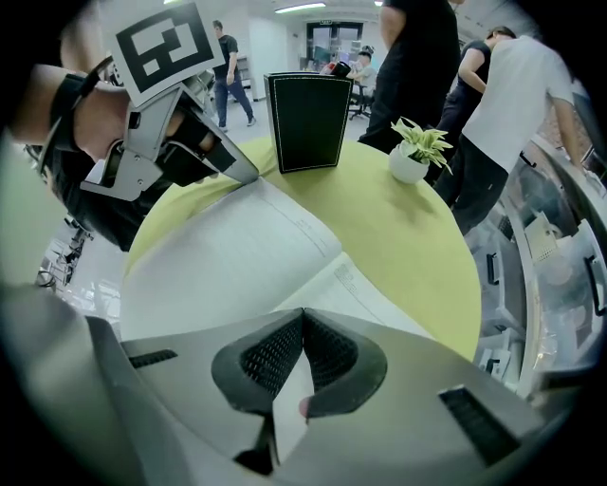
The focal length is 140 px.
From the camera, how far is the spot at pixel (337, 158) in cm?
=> 18.9 cm.
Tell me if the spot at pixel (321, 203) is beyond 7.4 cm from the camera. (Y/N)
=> Y.
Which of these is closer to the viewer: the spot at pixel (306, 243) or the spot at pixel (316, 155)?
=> The spot at pixel (306, 243).
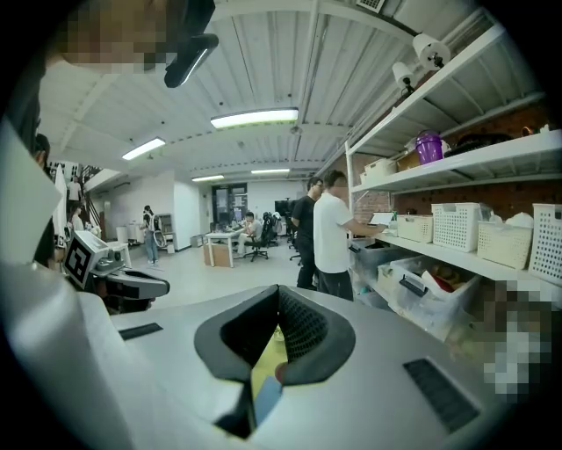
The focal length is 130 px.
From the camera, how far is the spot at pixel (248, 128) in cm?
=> 236.0 cm.
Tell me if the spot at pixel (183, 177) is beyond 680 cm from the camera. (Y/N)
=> N.
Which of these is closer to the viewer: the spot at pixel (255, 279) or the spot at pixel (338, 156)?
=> The spot at pixel (255, 279).
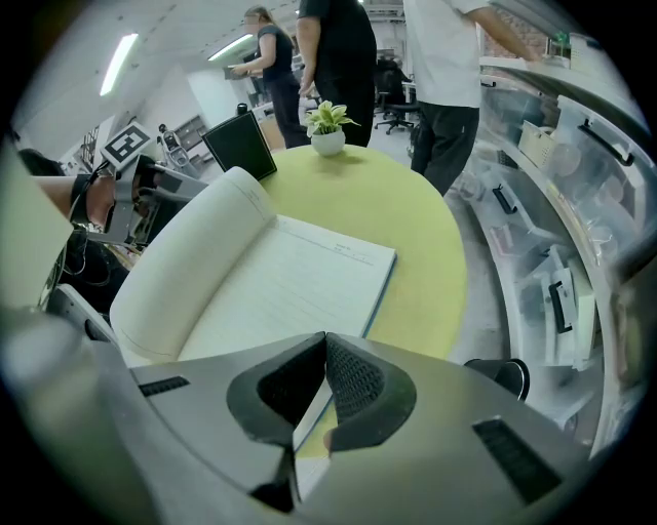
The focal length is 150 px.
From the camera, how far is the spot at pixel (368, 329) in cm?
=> 11.1 cm.
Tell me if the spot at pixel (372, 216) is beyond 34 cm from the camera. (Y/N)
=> N.
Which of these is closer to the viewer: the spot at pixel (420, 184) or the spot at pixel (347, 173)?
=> The spot at pixel (420, 184).
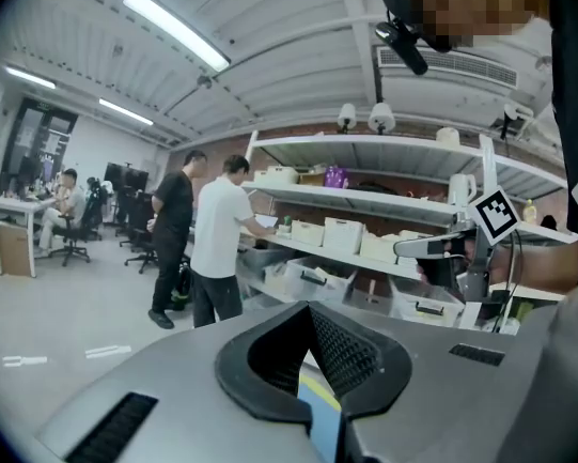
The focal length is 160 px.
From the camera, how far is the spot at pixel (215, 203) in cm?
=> 97.4 cm.
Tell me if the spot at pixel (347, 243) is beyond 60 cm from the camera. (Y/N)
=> Y.
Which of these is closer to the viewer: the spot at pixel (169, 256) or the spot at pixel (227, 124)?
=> The spot at pixel (169, 256).
